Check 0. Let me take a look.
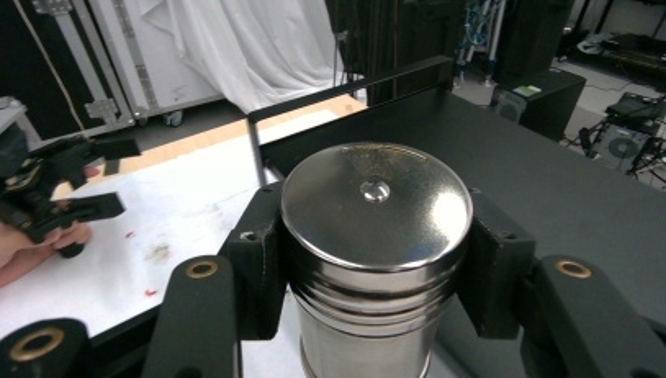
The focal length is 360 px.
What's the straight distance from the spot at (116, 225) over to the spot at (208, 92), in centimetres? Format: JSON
{"result_cm": 155}
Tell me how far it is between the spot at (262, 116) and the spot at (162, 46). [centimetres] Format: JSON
{"result_cm": 164}
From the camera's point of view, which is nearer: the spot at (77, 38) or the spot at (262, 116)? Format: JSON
{"result": "spot at (262, 116)"}
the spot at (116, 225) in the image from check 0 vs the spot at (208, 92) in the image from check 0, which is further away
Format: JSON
{"result": "spot at (208, 92) in the image from check 0"}
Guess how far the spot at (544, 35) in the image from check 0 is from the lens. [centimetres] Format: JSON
{"result_cm": 199}
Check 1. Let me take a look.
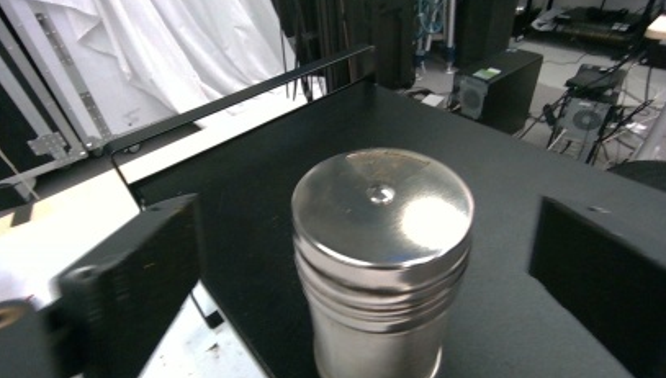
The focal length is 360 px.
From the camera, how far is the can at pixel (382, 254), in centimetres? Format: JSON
{"result_cm": 7}
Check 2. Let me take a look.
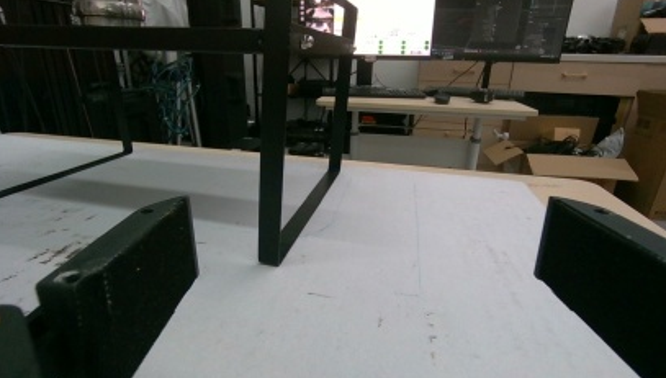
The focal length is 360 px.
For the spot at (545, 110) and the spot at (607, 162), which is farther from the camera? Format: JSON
{"result": "spot at (545, 110)"}
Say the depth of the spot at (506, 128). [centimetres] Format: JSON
{"result_cm": 218}
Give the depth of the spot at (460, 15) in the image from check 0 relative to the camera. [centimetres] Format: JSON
{"result_cm": 182}
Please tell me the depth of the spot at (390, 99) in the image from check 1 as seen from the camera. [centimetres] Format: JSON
{"result_cm": 29}
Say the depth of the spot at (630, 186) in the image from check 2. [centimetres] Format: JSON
{"result_cm": 189}
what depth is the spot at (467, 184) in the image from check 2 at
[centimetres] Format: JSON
{"result_cm": 40}
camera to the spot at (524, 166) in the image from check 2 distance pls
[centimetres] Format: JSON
{"result_cm": 187}
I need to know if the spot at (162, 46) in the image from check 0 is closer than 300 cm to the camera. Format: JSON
{"result": true}
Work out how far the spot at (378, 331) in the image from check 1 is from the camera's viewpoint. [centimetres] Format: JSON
{"result_cm": 8}
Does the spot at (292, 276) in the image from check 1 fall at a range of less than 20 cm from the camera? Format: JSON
{"result": true}
